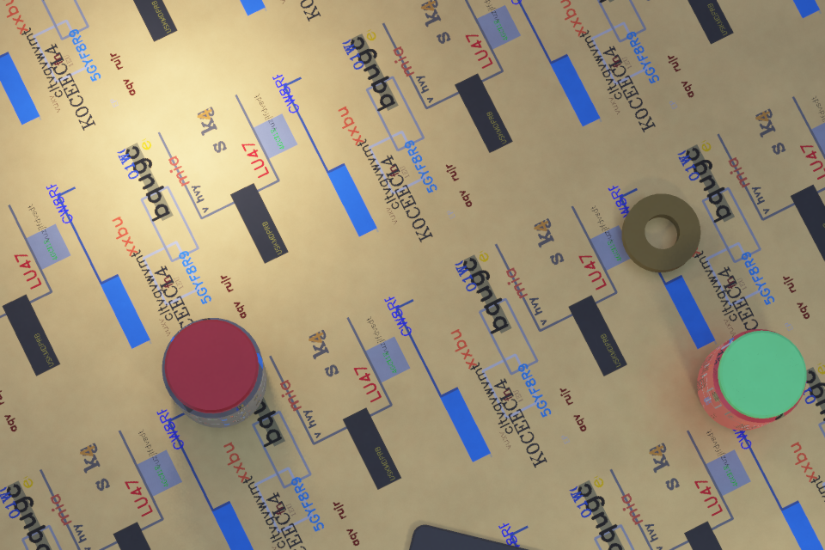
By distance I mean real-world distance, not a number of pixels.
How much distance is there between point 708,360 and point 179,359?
1.558ft

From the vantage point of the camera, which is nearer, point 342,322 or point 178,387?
point 178,387

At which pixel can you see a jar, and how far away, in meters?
(215, 372), 2.184 meters

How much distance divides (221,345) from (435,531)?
0.277 metres

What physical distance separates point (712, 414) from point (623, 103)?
0.300 m

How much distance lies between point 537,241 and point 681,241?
0.131m

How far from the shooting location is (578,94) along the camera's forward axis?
2.371 meters

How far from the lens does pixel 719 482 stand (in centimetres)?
232.9

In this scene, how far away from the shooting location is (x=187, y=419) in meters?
2.323

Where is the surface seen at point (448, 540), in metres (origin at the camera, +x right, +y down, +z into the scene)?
(0.032, 0.238, 2.307)

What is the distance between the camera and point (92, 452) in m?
2.316

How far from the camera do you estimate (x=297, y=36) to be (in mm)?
2371

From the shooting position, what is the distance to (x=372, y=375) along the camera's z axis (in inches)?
91.83

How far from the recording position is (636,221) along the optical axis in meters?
2.338

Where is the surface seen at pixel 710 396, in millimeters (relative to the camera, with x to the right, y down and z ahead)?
(263, 107, 2271)

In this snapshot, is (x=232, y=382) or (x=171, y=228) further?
(x=171, y=228)

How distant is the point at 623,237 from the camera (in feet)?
7.685
